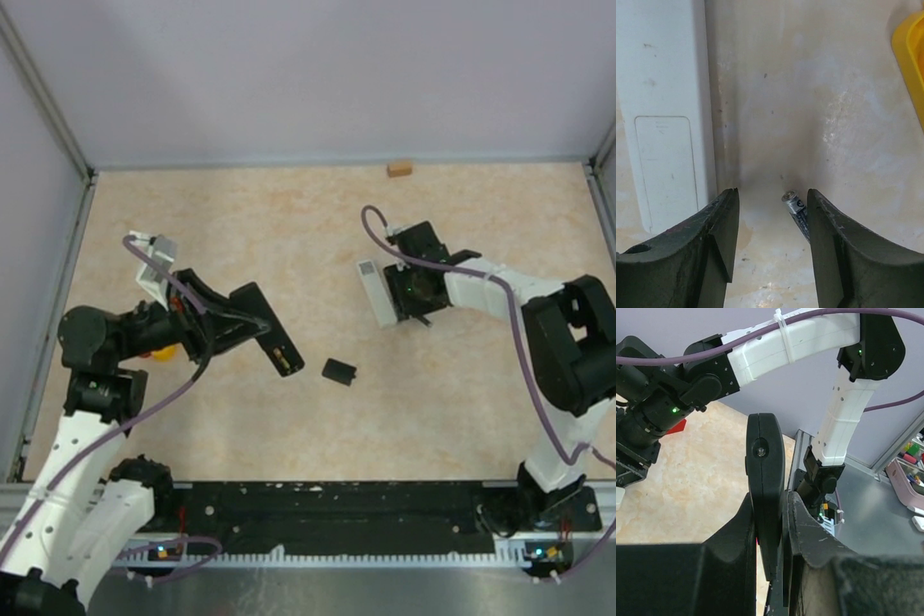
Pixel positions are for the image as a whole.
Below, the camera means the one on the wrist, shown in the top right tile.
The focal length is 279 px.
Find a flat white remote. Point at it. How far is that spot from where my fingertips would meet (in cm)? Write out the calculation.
Where the fingertips would meet: pixel (770, 194), depth ≈ 14.9 cm
Flat white remote: pixel (660, 96), depth ≈ 11.5 cm
Forward = object depth - fingertip depth = 11.5 - 14.9 = -3.4 cm
Right of the fingertips ≈ -4.5 cm
Down from the fingertips ≈ -4.5 cm
Straight-line distance = √(forward² + right² + down²) = √((-3.4)² + (-4.5)² + (-4.5)²) = 7.2 cm
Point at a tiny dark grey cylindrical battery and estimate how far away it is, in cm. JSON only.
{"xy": [793, 207], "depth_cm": 15.6}
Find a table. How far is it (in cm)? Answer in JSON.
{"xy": [865, 77], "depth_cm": 13.5}
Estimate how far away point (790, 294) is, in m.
0.184
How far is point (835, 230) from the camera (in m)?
0.089
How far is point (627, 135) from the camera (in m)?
0.122
